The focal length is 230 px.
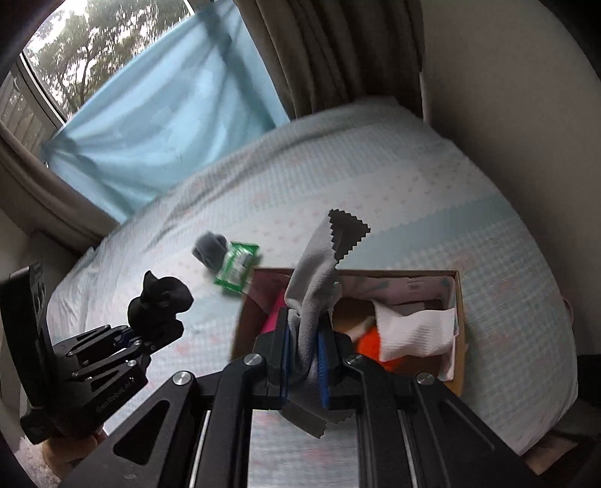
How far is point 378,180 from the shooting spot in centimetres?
48.7

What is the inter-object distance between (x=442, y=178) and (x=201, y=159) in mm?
1023

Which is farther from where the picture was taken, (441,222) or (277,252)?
(277,252)

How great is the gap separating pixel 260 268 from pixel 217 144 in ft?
2.81

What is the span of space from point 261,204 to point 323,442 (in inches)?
21.59

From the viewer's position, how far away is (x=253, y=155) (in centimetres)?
65.1

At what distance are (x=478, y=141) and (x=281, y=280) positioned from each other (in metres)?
0.70

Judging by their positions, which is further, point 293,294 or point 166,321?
point 166,321

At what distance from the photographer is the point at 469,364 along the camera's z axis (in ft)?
0.84

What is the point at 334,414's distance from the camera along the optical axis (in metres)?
0.10

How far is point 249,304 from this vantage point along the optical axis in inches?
13.89

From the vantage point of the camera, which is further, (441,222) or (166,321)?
(441,222)

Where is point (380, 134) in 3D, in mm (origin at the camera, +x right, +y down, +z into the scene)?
(228, -348, 561)

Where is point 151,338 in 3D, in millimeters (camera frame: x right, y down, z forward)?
(-120, 66, 149)

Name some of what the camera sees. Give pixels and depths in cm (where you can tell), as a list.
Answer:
- open cardboard box (459, 301): 22.8 cm
- grey microfibre cloth (319, 270)

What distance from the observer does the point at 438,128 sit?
651 millimetres

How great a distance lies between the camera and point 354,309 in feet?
1.21

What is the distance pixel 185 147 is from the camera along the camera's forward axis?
90.7 cm
